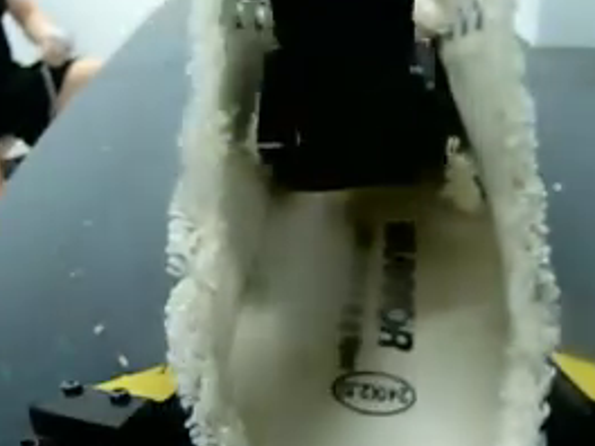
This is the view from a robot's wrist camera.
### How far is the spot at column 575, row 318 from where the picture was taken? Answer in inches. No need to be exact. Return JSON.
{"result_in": 5}

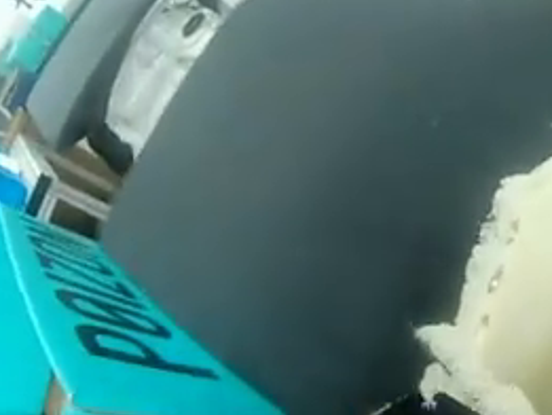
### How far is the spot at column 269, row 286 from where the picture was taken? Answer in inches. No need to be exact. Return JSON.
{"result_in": 13}

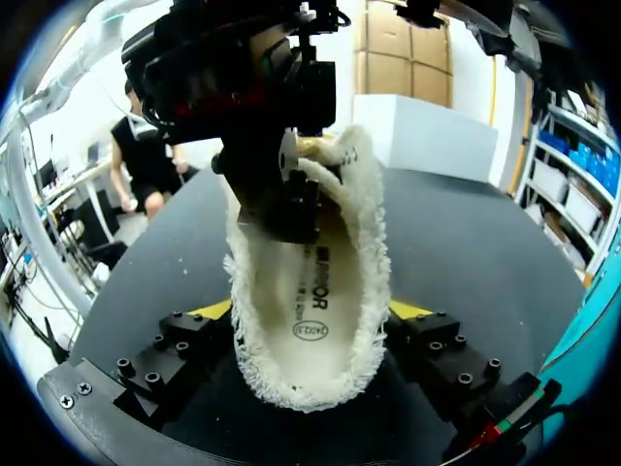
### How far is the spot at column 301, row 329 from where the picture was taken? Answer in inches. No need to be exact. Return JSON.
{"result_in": 4}

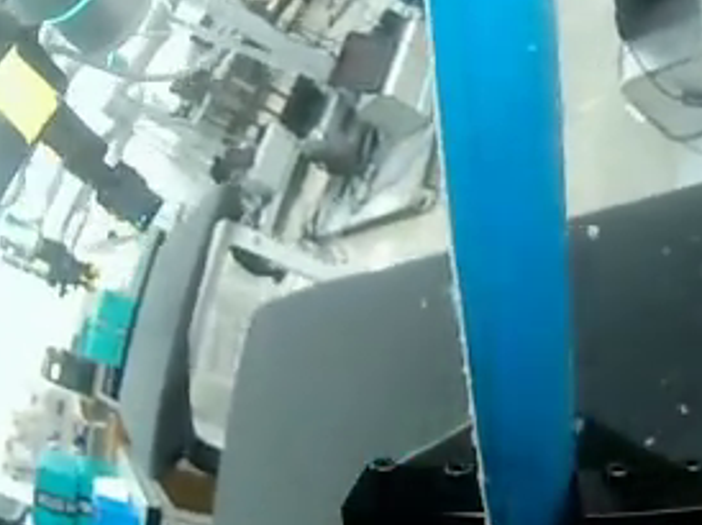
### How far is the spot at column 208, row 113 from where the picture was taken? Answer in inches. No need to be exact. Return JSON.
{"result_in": 140}

